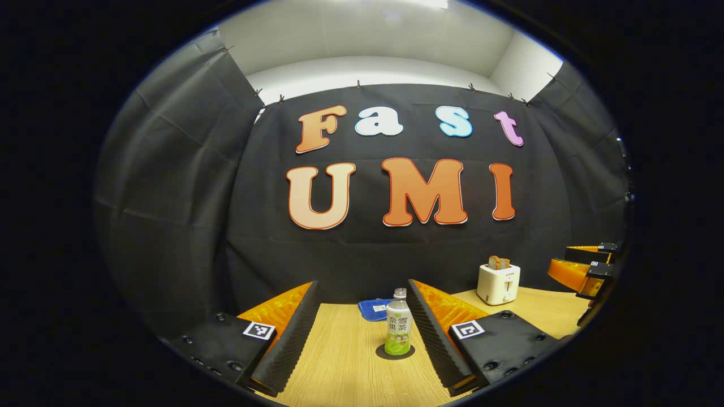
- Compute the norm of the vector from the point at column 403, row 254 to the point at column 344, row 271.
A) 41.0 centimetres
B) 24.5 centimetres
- B)
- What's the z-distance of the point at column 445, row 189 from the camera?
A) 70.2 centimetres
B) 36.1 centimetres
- A)
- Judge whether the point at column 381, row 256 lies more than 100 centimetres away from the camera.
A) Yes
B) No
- B)
